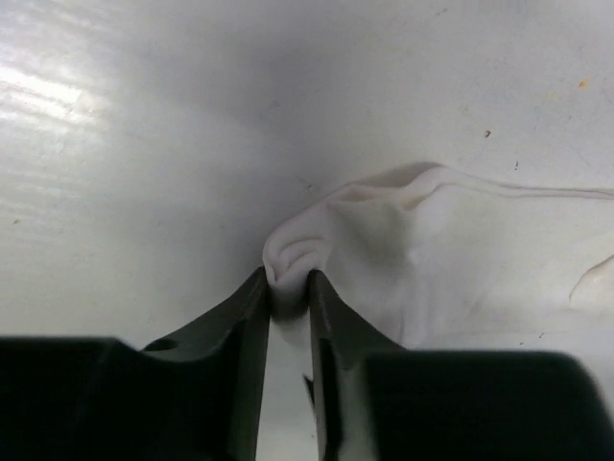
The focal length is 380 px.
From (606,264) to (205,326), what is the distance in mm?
243

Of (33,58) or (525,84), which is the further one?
(525,84)

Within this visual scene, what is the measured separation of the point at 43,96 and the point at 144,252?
0.190 ft

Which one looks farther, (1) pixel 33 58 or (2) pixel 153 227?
(2) pixel 153 227

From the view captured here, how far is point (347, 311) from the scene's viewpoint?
0.324 ft

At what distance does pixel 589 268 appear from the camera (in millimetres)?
221

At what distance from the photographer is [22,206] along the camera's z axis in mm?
117

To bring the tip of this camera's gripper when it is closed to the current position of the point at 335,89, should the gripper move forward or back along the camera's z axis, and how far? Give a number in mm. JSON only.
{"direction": "back", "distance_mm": 25}

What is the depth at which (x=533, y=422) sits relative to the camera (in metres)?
0.030

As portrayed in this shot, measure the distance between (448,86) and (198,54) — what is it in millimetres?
87

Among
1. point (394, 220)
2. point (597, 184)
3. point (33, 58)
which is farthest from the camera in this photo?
point (597, 184)

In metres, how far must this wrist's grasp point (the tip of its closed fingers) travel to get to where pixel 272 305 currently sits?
0.016

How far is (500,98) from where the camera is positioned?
143mm

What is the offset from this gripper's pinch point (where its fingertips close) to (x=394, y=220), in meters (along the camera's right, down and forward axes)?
(0.043, -0.023, 0.008)

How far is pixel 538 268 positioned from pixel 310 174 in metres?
0.151

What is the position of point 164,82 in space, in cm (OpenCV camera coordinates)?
(-4.1, -4.4, 10.9)

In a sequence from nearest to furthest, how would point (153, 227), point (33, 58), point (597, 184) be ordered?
point (33, 58) → point (153, 227) → point (597, 184)

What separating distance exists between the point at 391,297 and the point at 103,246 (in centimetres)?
12.8

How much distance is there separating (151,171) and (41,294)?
0.063m

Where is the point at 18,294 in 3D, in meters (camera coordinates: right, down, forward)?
(-0.102, 0.022, 0.132)

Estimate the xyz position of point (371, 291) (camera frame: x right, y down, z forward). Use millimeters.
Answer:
(32, 28, 179)

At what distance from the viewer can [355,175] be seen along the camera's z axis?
0.472 feet

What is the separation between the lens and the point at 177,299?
0.152 m

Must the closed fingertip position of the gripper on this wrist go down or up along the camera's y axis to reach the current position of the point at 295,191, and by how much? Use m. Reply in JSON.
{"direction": "up", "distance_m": 0.033}

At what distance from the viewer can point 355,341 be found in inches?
3.12

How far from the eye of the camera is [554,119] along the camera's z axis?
0.511 feet

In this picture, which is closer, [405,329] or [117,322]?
[117,322]
